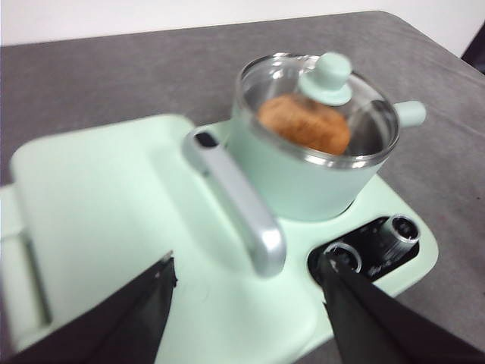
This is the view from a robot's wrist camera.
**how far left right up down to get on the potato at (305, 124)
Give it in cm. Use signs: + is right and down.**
[+5.1, -1.1]

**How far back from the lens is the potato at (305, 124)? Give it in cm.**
31.7

